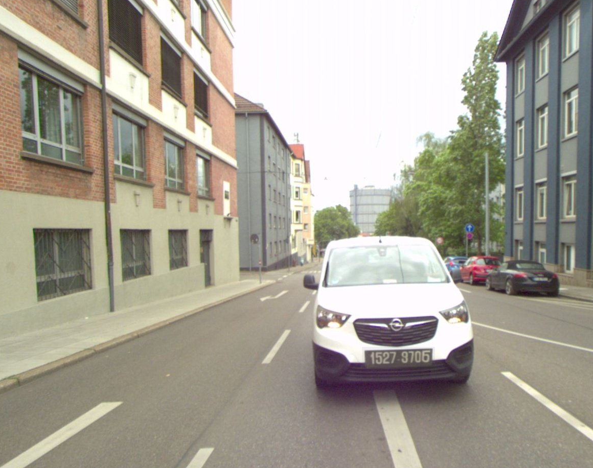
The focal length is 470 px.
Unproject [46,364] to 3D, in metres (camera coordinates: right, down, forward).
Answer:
(-3.95, 2.10, 7.79)

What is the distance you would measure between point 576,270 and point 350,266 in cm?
1706

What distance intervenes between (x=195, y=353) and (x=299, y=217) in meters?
60.3

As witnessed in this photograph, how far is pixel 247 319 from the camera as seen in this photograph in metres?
13.0

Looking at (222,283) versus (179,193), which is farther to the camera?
(222,283)

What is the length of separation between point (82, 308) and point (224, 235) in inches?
561

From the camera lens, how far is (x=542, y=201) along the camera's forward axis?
2392cm

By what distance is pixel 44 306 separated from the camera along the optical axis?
1073cm

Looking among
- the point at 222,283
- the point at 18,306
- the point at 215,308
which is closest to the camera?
the point at 18,306

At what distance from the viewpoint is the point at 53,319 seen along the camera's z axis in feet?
35.5

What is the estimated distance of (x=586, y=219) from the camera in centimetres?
1865

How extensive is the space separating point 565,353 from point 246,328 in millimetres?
6898

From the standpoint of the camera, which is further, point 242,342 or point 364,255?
point 242,342

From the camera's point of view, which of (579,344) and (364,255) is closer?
(364,255)

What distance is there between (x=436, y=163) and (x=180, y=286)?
36766 millimetres

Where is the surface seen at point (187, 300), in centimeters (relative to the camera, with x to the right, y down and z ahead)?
(-398, 254, 1796)

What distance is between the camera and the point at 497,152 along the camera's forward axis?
38.1 metres

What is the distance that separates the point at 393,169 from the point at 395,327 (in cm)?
5980

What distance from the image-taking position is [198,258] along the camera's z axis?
21372 millimetres

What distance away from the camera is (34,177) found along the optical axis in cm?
1058

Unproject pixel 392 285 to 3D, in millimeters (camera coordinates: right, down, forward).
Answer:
(1427, 758, 6614)

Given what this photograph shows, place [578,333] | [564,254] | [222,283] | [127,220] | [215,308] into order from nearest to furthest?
[578,333], [127,220], [215,308], [564,254], [222,283]

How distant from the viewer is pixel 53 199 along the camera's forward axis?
1119 centimetres
